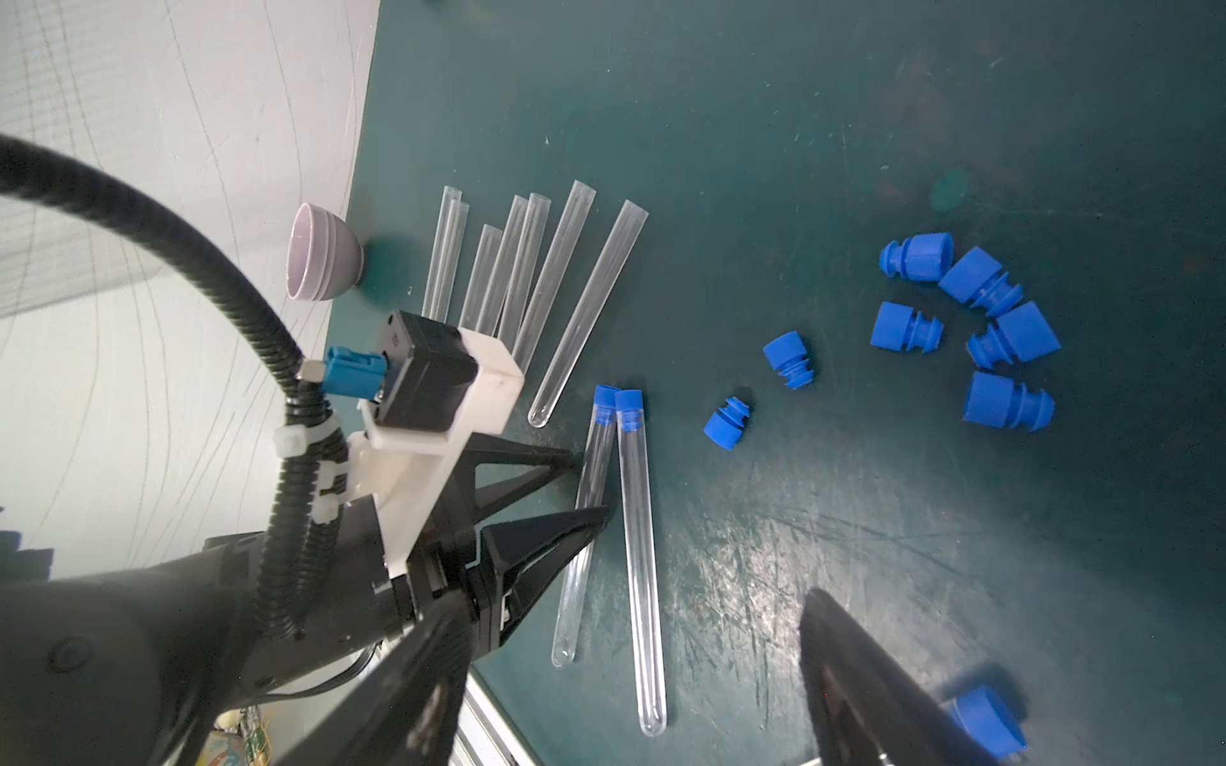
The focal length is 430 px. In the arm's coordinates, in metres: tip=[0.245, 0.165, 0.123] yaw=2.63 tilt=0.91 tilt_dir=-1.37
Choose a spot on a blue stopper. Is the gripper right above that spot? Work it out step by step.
Blue stopper: pixel (917, 259)
Spot straight below the gripper: (807, 543)
Gap right in the image ≈ 0.051 m
Gap up in the image ≈ 0.100 m
Image right, in the arm's axes = (cos(yaw), sin(yaw)) = (cos(2.63), sin(2.63)) = (-0.872, 0.490)
Image up, in the arm's axes = (-sin(yaw), cos(yaw)) = (-0.490, -0.872)
Move = gap right × image right + gap up × image up = 0.051 × (-0.872, 0.490) + 0.100 × (-0.490, -0.872) = (-0.093, -0.062) m
Target = tip + move = (0.245, 0.165) + (-0.093, -0.062) = (0.152, 0.103) m
Length of the move = √((-0.093)² + (-0.062)²) = 0.112 m
Lined up (within 0.02 m)? 0.112 ≥ 0.02, so no
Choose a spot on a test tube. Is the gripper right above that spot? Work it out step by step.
Test tube: pixel (632, 216)
Spot straight below the gripper: (807, 543)
Gap right in the image ≈ -0.091 m
Gap up in the image ≈ 0.169 m
Image right, in the arm's axes = (cos(yaw), sin(yaw)) = (cos(2.63), sin(2.63)) = (-0.872, 0.490)
Image up, in the arm's axes = (-sin(yaw), cos(yaw)) = (-0.490, -0.872)
Move = gap right × image right + gap up × image up = -0.091 × (-0.872, 0.490) + 0.169 × (-0.490, -0.872) = (-0.003, -0.192) m
Target = tip + move = (0.245, 0.165) + (-0.003, -0.192) = (0.242, -0.027) m
Length of the move = √((-0.003)² + (-0.192)²) = 0.192 m
Lined up (within 0.02 m)? 0.192 ≥ 0.02, so no
